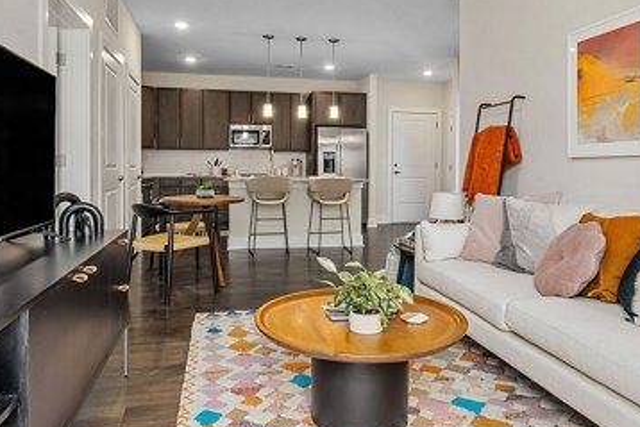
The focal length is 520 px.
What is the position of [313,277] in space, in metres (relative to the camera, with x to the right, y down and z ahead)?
(-0.06, 0.58, 4.82)

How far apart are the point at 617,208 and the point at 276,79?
22.1 ft

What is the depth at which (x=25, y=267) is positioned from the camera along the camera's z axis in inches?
70.2

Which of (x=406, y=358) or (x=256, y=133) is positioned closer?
(x=406, y=358)

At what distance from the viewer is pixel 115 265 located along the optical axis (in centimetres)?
242

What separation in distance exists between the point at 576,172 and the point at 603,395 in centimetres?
180

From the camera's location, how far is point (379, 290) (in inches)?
82.4

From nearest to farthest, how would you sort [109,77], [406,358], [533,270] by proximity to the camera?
[406,358], [533,270], [109,77]

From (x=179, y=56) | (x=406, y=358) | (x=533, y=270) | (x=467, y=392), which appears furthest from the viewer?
(x=179, y=56)

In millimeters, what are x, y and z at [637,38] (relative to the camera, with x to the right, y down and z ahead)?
(1708, -945, 2701)

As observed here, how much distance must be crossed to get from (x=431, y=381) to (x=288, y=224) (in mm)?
4356

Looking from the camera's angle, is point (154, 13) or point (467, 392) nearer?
point (467, 392)

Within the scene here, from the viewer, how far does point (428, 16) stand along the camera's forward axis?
539 centimetres

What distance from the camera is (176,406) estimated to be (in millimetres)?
2288

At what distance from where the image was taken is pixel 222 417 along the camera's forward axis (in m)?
2.18

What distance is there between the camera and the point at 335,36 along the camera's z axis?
245 inches

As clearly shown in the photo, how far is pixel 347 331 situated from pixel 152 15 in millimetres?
4588

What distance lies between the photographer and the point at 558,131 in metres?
3.40

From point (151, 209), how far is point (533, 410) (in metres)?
2.95

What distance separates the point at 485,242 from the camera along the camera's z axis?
3185mm

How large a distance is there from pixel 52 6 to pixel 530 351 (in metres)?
3.30

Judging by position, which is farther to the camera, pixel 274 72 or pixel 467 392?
pixel 274 72

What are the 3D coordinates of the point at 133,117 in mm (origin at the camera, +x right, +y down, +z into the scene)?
(-2166, -1130, 5950)
